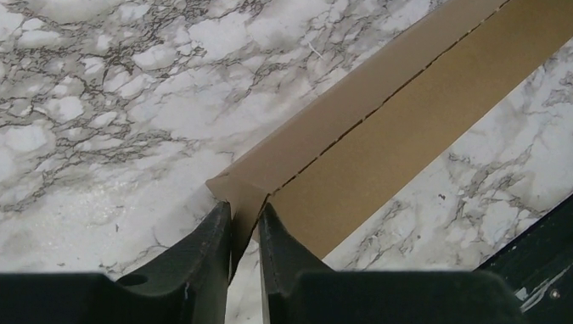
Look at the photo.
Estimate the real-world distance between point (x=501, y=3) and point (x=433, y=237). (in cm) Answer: Approx. 26.5 cm
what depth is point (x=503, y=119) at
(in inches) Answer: Approx. 17.8 in
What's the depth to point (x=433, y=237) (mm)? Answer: Approx. 417 mm
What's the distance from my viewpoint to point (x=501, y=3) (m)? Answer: Approx. 0.222 m
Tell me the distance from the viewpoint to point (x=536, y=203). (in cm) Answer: Approx. 45.9 cm
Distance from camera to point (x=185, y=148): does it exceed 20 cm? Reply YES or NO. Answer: YES
